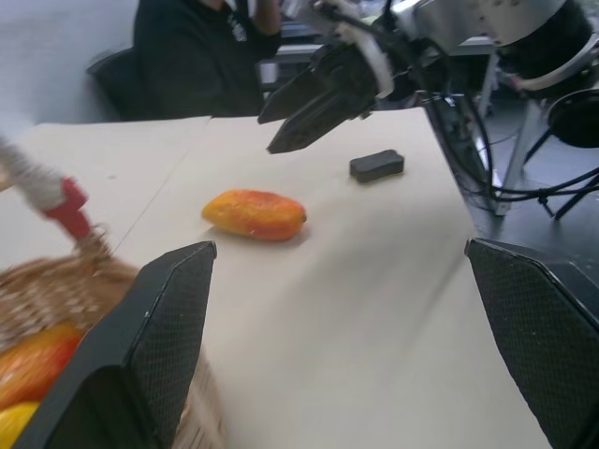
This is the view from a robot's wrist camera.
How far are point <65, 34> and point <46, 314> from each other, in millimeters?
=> About 845 mm, straight-line.
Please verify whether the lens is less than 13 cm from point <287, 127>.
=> No.
